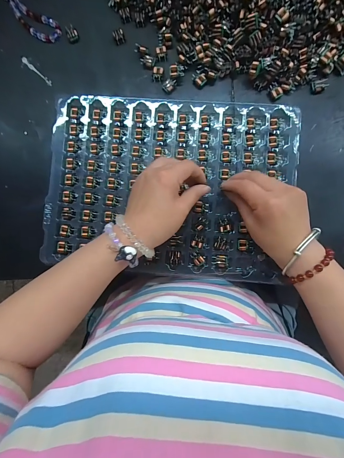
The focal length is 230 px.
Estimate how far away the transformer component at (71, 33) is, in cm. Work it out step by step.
Opposite edges: (69, 25), (76, 43)
Physical size ≈ 2.9 cm
Size in pixels = √((76 - 69)² + (43 - 25)²) = 19 px
Distance from the camera = focal length · physical size / size in pixels = 230 · 2.9 / 19 = 35.1 cm
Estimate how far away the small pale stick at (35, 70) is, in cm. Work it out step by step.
Opposite edges: (21, 57), (51, 86)
Physical size ≈ 6.1 cm
Size in pixels = √((51 - 21)² + (86 - 57)²) = 42 px
Distance from the camera = focal length · physical size / size in pixels = 230 · 6.1 / 42 = 33.4 cm
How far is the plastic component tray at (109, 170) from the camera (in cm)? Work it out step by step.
Opposite edges: (49, 182), (296, 182)
Physical size ≈ 33.6 cm
Size in pixels = 296 - 49 = 247 px
Distance from the camera = focal length · physical size / size in pixels = 230 · 33.6 / 247 = 31.3 cm
